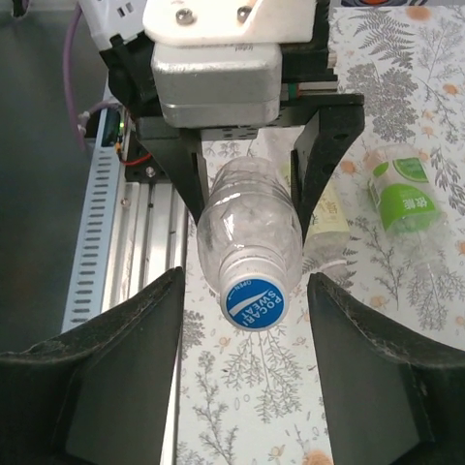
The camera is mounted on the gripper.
Centering the tool tip on the cap @ 256,302 calls for a sideways translation of 0.4 centimetres to the right.
In the gripper's forward direction, the gap from the tips to the pale-label bottle @ 327,211 measures 20.6 centimetres.
The forward offset of the green-label bottle @ 405,200 from the gripper's fingertips along the tool axis is 21.9 centimetres.
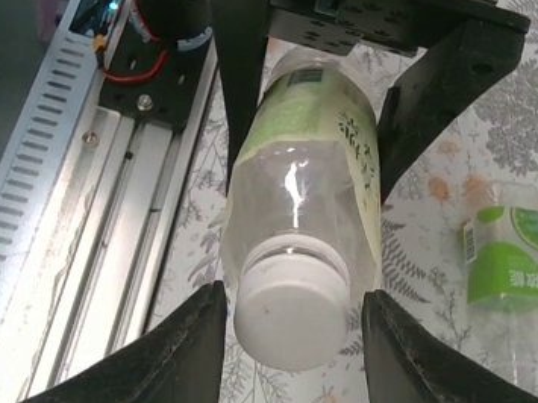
Centering the tool tip on the slotted metal rail @ 40,197 calls for a sideways translation of 18.8 centimetres to the left.
In the gripper's forward direction, the gap from the tips to the slotted metal rail @ 40,197 measures 21.0 centimetres.
The forward offset of the green label @ 506,261 from the gripper's fingertips along the tool axis is 19.2 centimetres.
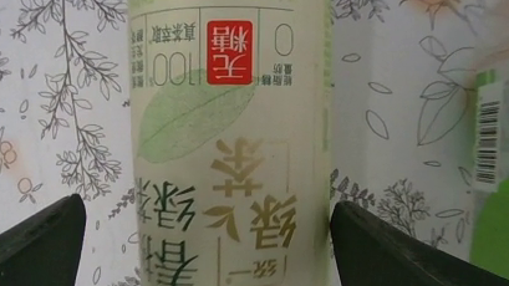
Centering the tool tip on the pale yellow-green labelled bottle @ 230,151 calls for a sideways translation of 0.6 centimetres to the right.
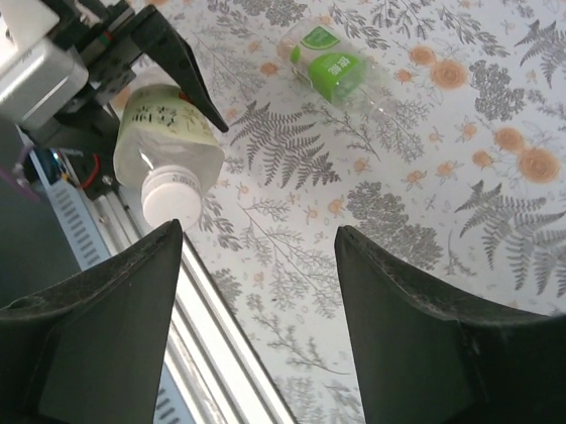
Centering the tool tip on the white cap calls for a sideways translation of 4.3 centimetres to the left.
